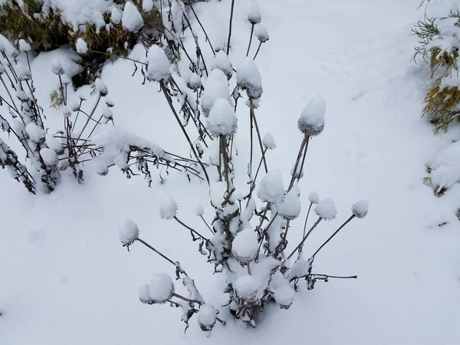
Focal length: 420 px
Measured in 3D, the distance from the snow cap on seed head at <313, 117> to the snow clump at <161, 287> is 377 mm.
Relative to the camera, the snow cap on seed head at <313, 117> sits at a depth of 660 mm.
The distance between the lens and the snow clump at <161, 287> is 708 mm.
